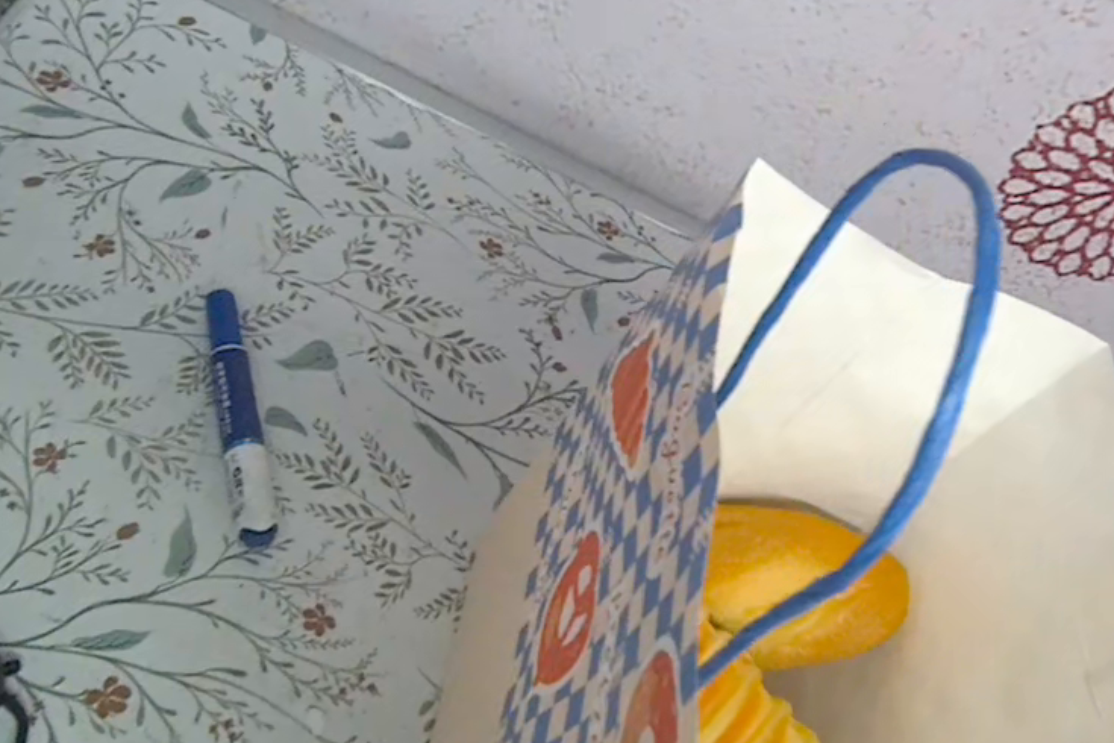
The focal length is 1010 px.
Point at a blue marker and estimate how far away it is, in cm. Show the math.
Location: (253, 493)
Edge pixels: (213, 291), (264, 548)
Size in the image = sqrt((264 - 213)^2 + (548 - 291)^2) = 262 px
Real size ≈ 13.1 cm
Distance from the camera = focal length * real size / size in the image = 1010 * 13.1 / 262 = 50.5 cm
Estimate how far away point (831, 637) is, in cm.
42.8
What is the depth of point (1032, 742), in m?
0.354
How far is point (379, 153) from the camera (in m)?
0.641
